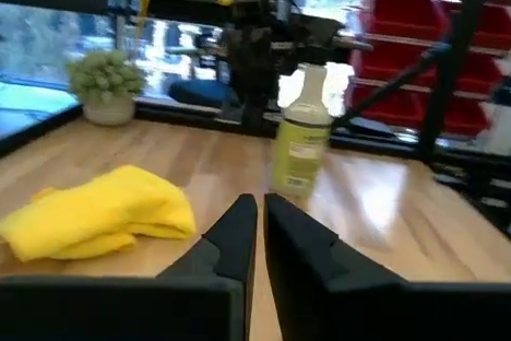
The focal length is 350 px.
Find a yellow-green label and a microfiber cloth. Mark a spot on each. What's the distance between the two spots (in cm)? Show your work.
Yellow-green label: pixel (301, 140), depth ≈ 48.1 cm
Microfiber cloth: pixel (78, 222), depth ≈ 32.6 cm
Offset across the image ≈ 25.2 cm
Depth offset = 48.1 - 32.6 = 15.5 cm
Straight-line distance = √(offset across the image² + depth offset²) = √(25.2² + 15.5²) = 29.6 cm
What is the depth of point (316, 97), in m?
0.477
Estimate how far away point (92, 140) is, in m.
0.631
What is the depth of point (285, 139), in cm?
49.3
